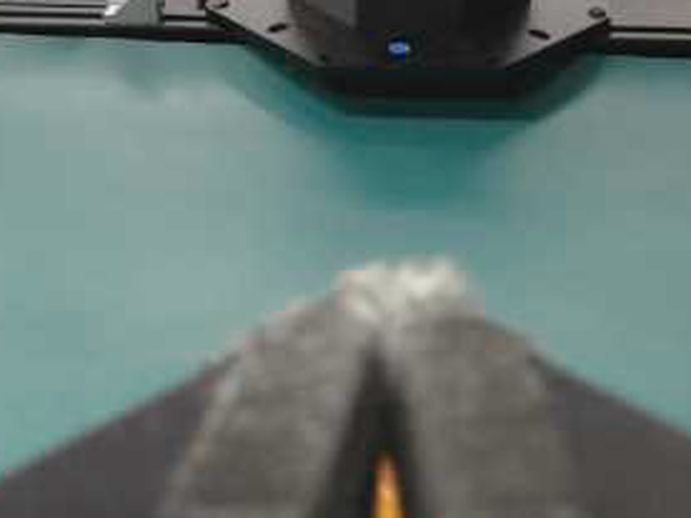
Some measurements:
Weighing the point at (3, 404) against the point at (276, 13) for camera distance, the nearer is the point at (3, 404).
Seen from the camera, the point at (479, 178) lies at a depth of 71 centimetres.
In terms of distance to the camera, between the point at (632, 83) and the point at (481, 296) the larger belongs to the point at (632, 83).
The distance between the lens and the point at (118, 314) is 63 centimetres.
The actual distance between the point at (276, 13) and the point at (632, 83) is close to 17 centimetres.
The point at (364, 151) has a depth from the camera of 72 centimetres.
